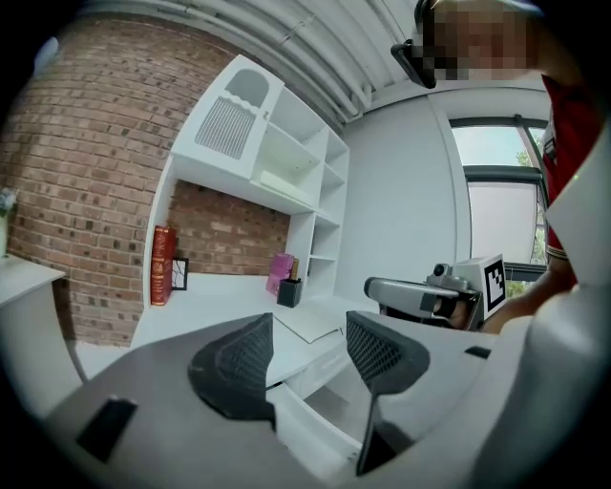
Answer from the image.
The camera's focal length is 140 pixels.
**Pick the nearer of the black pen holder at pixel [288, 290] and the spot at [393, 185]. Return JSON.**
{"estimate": "black pen holder at pixel [288, 290]"}

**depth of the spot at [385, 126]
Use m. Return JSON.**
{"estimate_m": 1.180}

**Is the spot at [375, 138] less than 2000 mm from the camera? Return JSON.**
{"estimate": true}

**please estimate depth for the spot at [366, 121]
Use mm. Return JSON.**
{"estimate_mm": 1349}

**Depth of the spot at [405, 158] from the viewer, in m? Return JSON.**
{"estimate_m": 1.024}

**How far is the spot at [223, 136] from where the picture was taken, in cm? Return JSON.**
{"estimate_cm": 42.7}

